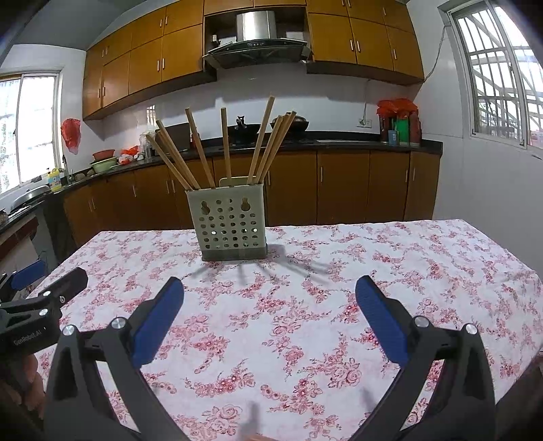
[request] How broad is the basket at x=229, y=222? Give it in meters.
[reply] 0.13 meters
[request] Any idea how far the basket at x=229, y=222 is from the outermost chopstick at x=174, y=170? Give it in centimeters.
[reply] 13 centimeters
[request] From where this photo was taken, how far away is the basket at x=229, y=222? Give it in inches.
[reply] 14 inches
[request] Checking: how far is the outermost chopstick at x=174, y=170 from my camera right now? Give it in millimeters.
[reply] 309 millimeters
